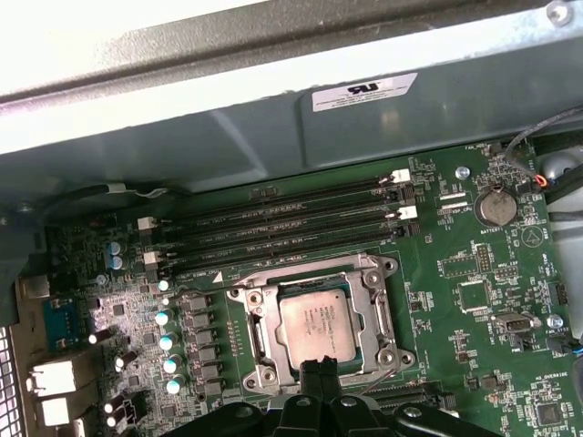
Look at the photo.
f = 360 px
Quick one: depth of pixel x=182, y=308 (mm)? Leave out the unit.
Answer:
220
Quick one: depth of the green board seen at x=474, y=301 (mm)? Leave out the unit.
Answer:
209
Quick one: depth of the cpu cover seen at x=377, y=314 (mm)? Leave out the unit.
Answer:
207
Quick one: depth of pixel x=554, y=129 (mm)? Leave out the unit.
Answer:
214
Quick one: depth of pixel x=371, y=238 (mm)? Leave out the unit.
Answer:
212
